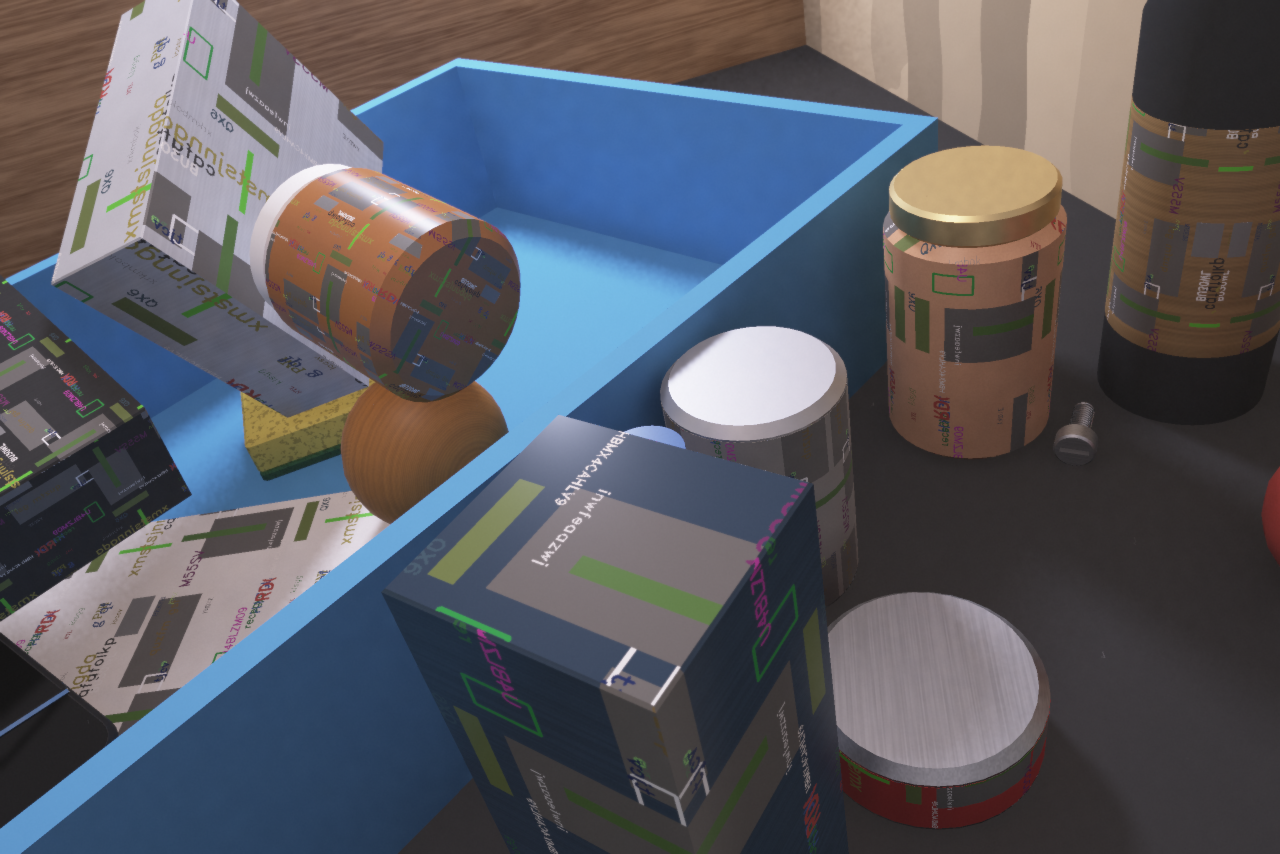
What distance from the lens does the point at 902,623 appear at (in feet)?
1.240

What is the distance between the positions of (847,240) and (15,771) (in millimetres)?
437

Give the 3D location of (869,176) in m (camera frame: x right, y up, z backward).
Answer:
(0.113, 0.123, -0.490)

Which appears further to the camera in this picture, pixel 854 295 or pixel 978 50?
pixel 978 50

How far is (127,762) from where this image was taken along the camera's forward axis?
11.12 inches

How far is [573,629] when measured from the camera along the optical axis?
0.650ft

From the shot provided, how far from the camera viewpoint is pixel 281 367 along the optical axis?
530 millimetres

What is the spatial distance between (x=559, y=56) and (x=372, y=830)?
2.486 feet

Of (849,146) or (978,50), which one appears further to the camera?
(978,50)

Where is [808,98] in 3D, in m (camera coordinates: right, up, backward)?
(0.151, 0.294, -0.893)

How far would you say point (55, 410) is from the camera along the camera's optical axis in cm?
42.1

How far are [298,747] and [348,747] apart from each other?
0.069 ft

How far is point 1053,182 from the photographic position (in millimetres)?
421

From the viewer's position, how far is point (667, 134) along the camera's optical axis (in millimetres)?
644

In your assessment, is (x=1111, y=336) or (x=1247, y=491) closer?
(x=1247, y=491)

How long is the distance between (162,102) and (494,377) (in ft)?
0.769

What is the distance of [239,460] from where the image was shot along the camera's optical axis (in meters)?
0.599
